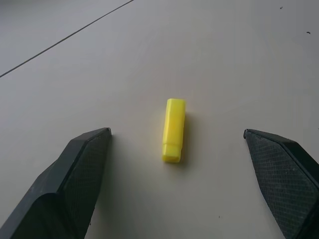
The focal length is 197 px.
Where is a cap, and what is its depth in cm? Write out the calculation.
Pixel: (174, 129)
Edges: (170, 162), (176, 99)
Apparent size = √((176 - 170)² + (162 - 99)²) = 63 px
Actual size ≈ 3.2 cm
Distance from the camera = focal length × actual size / apparent size = 197 × 3.2 / 63 = 10.0 cm
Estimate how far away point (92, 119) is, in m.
0.11
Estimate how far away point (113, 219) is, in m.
0.08
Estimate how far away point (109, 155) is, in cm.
9.8
